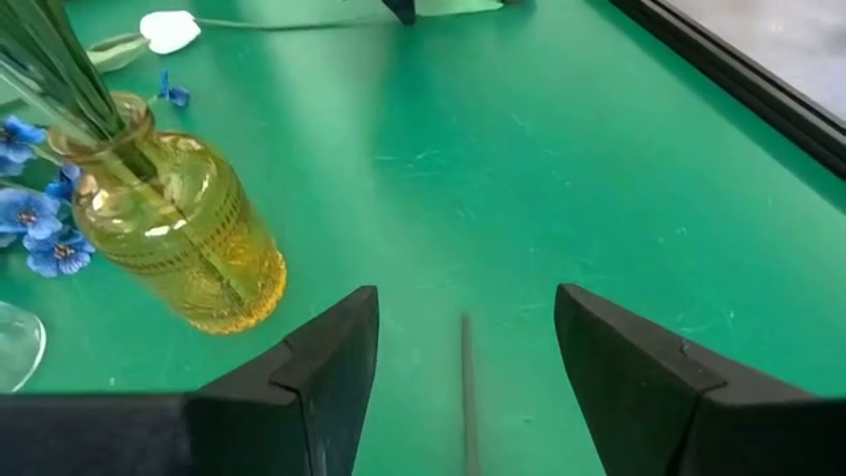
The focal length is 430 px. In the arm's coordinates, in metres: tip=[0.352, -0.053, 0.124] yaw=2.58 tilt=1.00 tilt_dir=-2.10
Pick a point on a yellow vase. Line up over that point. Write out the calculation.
Yellow vase: at (165, 217)
Going straight down, the gripper lands at: (456, 424)
Gap right in the image: about -0.111 m
Gap up in the image: about 0.054 m
Image right, in the arm's axes = (cos(yaw), sin(yaw)) = (cos(2.58), sin(2.58)) = (-0.846, 0.533)
Image up, in the arm's axes = (-sin(yaw), cos(yaw)) = (-0.533, -0.846)
Move = gap right * image right + gap up * image up = -0.111 * (-0.846, 0.533) + 0.054 * (-0.533, -0.846) = (0.065, -0.105) m
New position = tip + move = (0.352, -0.053) + (0.065, -0.105) = (0.417, -0.158) m
Length of the move = sqrt(0.065^2 + (-0.105)^2) = 0.123 m
Lined up before moving (within 0.02 m)? 0.123 >= 0.02, so no
